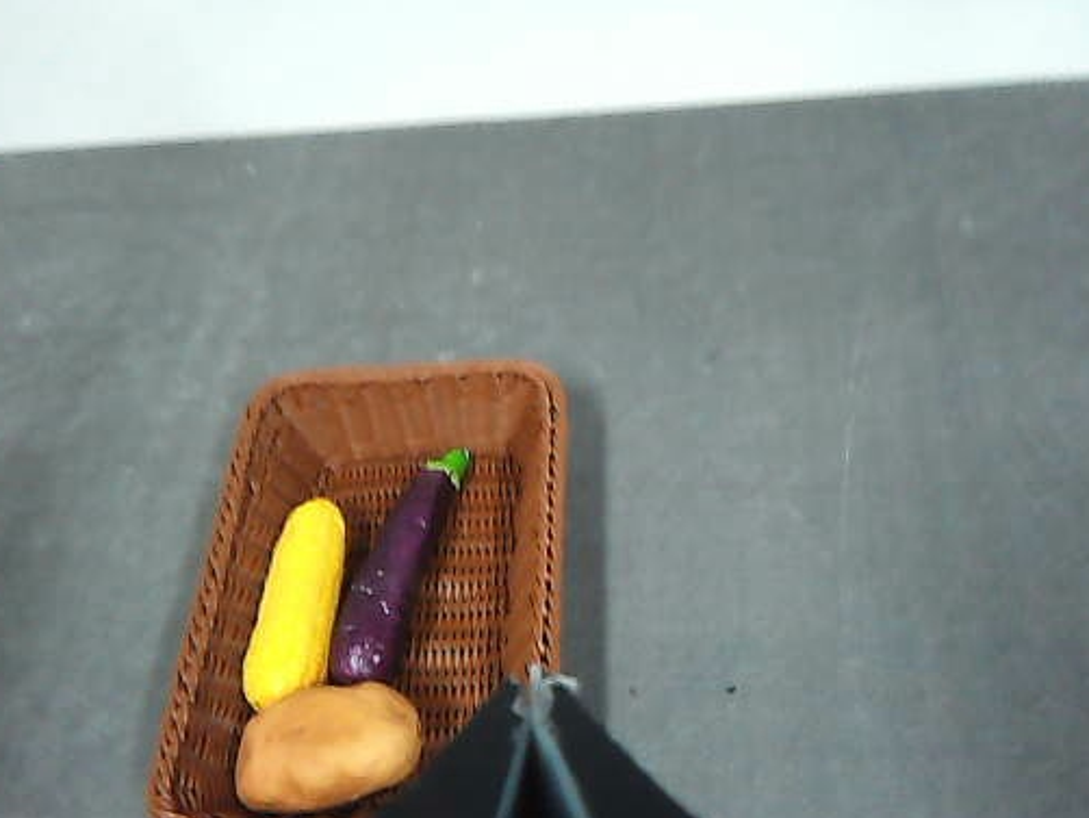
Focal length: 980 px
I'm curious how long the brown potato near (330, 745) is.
8.8 centimeters
